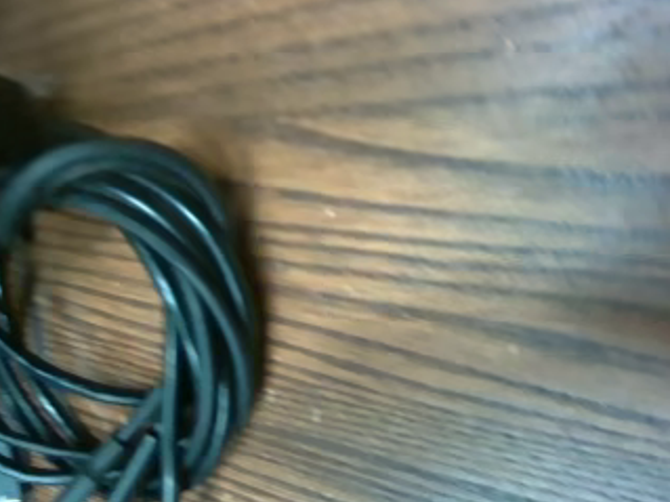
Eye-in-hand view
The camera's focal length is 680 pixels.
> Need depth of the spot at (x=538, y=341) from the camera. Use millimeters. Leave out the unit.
134
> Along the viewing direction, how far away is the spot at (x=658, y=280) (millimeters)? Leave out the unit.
124
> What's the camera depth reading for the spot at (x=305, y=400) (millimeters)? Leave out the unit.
159
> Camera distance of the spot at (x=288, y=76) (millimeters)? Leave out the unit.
151
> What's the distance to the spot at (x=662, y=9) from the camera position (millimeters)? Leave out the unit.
119
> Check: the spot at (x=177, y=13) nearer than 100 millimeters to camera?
no
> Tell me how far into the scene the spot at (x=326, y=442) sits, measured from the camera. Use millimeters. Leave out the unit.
158
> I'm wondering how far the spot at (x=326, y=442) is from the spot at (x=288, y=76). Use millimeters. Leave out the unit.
83
